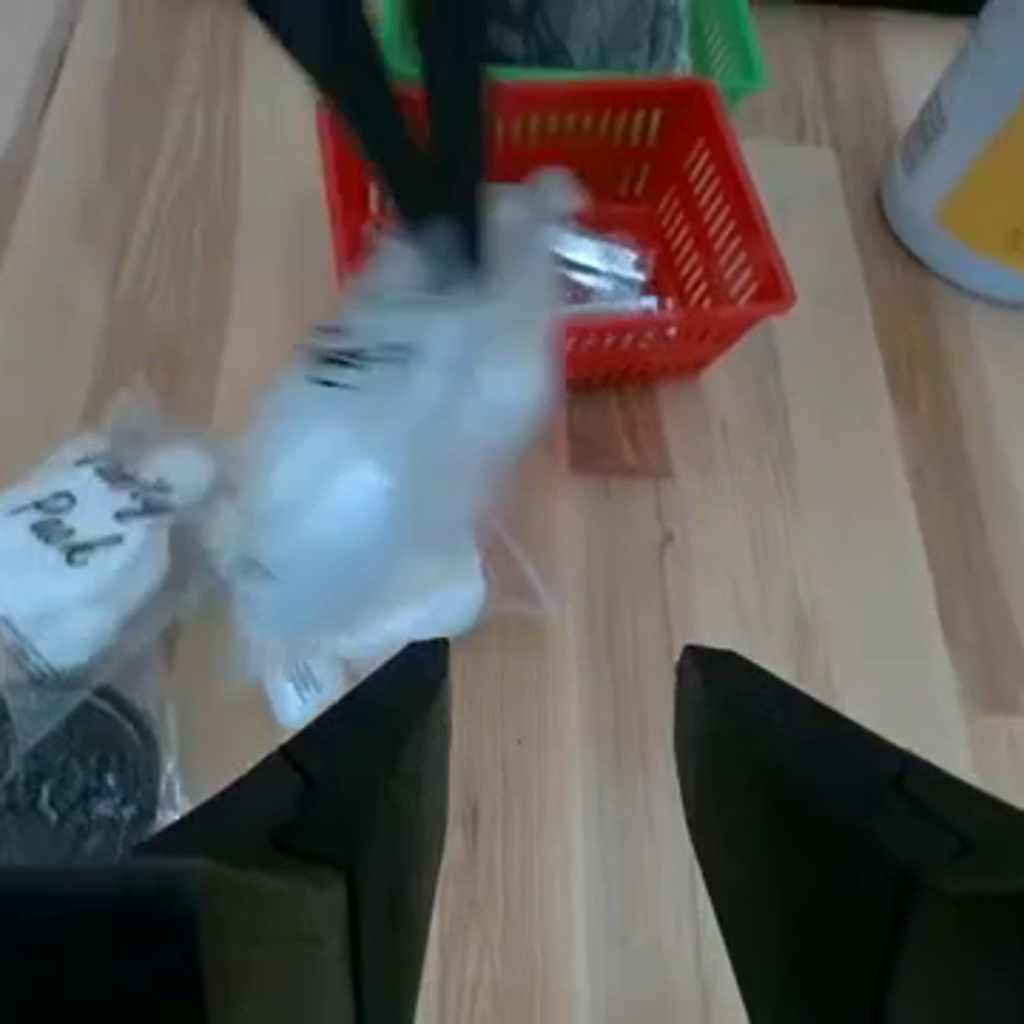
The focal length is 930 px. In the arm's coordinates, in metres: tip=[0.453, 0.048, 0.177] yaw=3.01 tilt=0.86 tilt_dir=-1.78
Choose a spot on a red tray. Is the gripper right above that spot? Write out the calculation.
Red tray: pixel (635, 132)
Spot straight below the gripper: (454, 879)
Gap right in the picture ≈ 0.065 m
Gap up in the picture ≈ 0.275 m
Picture right, in the arm's axes = (cos(yaw), sin(yaw)) = (cos(3.01), sin(3.01)) = (-0.991, 0.131)
Picture up, in the arm's axes = (-sin(yaw), cos(yaw)) = (-0.131, -0.991)
Move = gap right × picture right + gap up × picture up = 0.065 × (-0.991, 0.131) + 0.275 × (-0.131, -0.991) = (-0.100, -0.264) m
Target = tip + move = (0.453, 0.048) + (-0.100, -0.264) = (0.353, -0.216) m
Distance to move = √((-0.100)² + (-0.264)²) = 0.282 m
Lined up (within 0.02 m)? 0.282 ≥ 0.02, so no
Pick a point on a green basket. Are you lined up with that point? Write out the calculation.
Green basket: pixel (743, 69)
Spot straight below the gripper: (454, 879)
Gap right in the picture ≈ 0.109 m
Gap up in the picture ≈ 0.300 m
Picture right, in the arm's axes = (cos(yaw), sin(yaw)) = (cos(3.01), sin(3.01)) = (-0.991, 0.131)
Picture up, in the arm's axes = (-sin(yaw), cos(yaw)) = (-0.131, -0.991)
Move = gap right × picture right + gap up × picture up = 0.109 × (-0.991, 0.131) + 0.300 × (-0.131, -0.991) = (-0.147, -0.283) m
Target = tip + move = (0.453, 0.048) + (-0.147, -0.283) = (0.306, -0.235) m
Distance to move = √((-0.147)² + (-0.283)²) = 0.319 m
Lined up (within 0.02 m)? 0.319 ≥ 0.02, so no
